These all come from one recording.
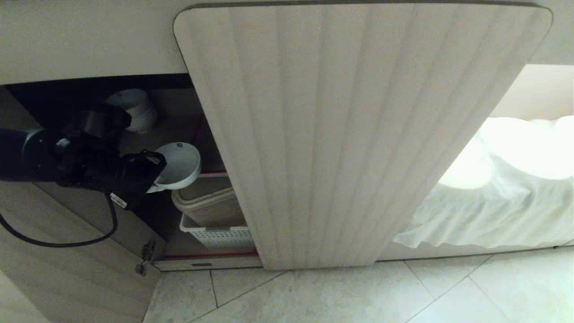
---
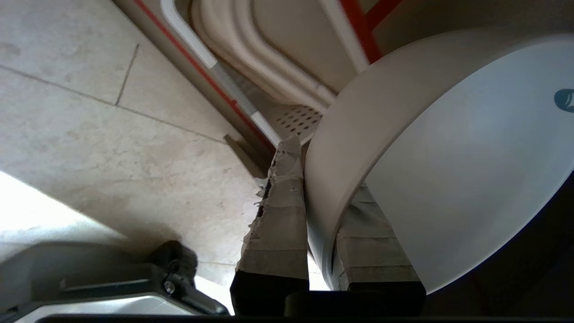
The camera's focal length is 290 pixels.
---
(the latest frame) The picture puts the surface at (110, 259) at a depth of 60 centimetres.
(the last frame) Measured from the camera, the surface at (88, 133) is 55 centimetres away.
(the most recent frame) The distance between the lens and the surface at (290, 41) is 24 centimetres.
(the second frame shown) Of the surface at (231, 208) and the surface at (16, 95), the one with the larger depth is the surface at (231, 208).
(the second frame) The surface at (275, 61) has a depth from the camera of 25 centimetres.
